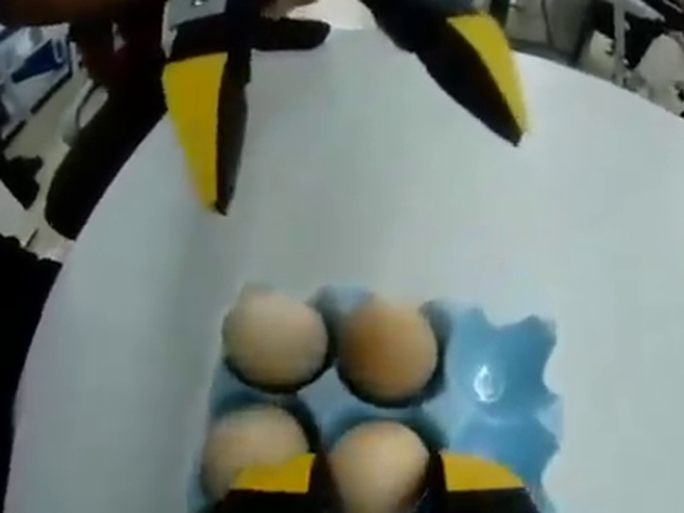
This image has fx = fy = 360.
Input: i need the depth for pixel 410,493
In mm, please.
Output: 87mm
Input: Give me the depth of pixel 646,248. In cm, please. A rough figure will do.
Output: 26cm
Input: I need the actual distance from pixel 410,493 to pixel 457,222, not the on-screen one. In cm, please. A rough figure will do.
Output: 22cm
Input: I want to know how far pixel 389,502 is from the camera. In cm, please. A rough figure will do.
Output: 8cm
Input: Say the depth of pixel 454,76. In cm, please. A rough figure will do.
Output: 11cm
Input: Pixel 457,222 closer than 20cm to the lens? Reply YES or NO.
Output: NO
